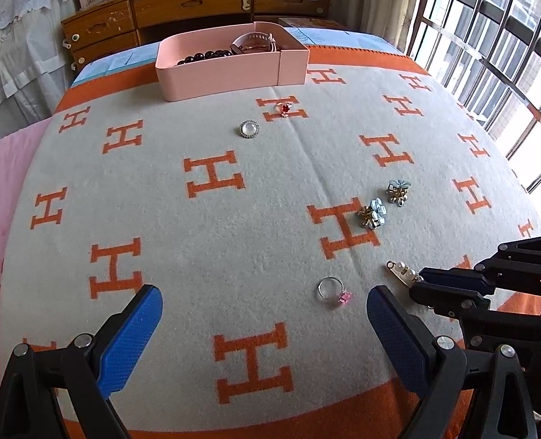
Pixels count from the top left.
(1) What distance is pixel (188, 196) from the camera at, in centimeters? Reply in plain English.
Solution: Pixel (188, 196) is at a depth of 19.4 cm.
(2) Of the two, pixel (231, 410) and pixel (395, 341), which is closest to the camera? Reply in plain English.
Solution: In the comparison between pixel (231, 410) and pixel (395, 341), the closer to the camera is pixel (395, 341).
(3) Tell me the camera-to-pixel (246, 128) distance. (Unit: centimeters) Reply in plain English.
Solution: The z-distance from the camera to pixel (246, 128) is 23.1 cm.
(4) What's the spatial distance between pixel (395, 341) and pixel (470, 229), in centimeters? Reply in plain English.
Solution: The Euclidean distance from pixel (395, 341) to pixel (470, 229) measures 18.8 cm.
